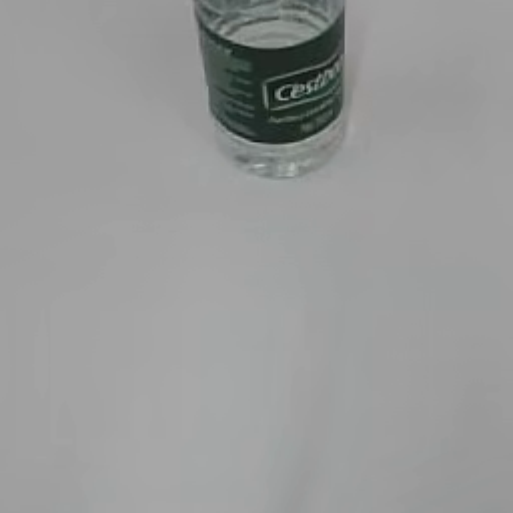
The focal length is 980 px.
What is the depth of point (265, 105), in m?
0.404
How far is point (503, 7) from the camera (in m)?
0.508
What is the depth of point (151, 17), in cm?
49.3
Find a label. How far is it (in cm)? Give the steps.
Location: (273, 97)
Edge pixels: (209, 85), (341, 77)
Size in pixels = √((341 − 209)² + (85 − 77)²) = 132 px
Real size ≈ 5.5 cm
Distance = focal length × real size ÷ size in pixels = 980 × 5.5 ÷ 132 = 40.8 cm
